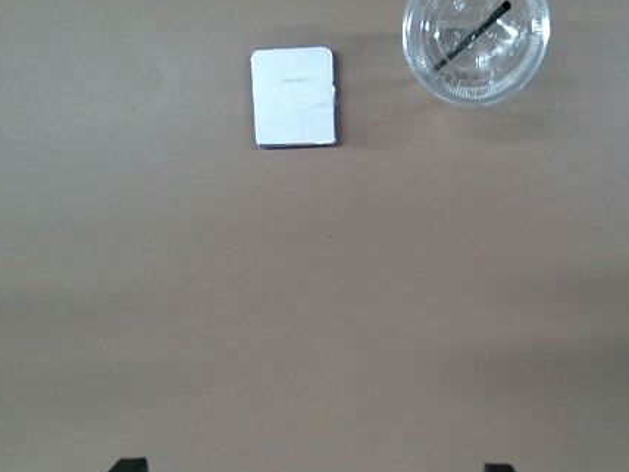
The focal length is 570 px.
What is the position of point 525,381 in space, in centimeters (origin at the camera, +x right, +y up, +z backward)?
(21.4, -14.8, -55.5)

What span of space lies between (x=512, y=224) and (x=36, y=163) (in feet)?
1.536

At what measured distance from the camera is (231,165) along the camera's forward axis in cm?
56.0

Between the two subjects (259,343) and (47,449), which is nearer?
(259,343)

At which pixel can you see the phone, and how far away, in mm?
[293, 94], 532 mm

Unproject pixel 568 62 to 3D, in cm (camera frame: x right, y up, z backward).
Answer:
(23.0, 15.7, -50.6)

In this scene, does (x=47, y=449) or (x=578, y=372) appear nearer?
(x=578, y=372)

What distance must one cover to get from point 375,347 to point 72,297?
31.6 centimetres

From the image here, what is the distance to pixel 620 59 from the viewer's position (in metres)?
0.499

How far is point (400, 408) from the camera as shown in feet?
1.890

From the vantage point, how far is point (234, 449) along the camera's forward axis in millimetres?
607

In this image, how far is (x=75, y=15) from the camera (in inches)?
21.91

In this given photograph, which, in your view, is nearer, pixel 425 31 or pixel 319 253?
pixel 425 31

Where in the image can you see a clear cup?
(473, 27)

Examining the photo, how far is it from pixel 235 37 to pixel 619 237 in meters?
0.407

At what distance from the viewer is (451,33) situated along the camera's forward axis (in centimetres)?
39.7

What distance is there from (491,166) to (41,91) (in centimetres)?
43.5

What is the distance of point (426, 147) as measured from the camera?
53.4 centimetres

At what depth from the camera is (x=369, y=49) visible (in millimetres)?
528
